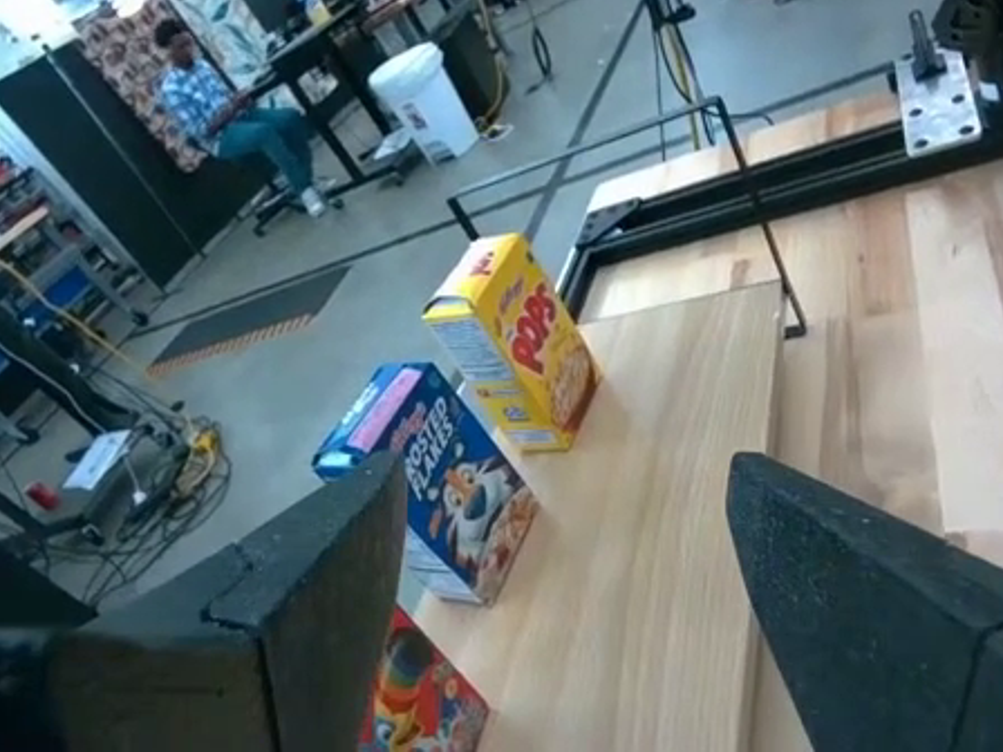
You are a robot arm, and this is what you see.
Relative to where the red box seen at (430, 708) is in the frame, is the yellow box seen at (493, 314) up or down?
Up.
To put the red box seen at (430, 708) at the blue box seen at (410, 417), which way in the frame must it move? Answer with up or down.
Up.
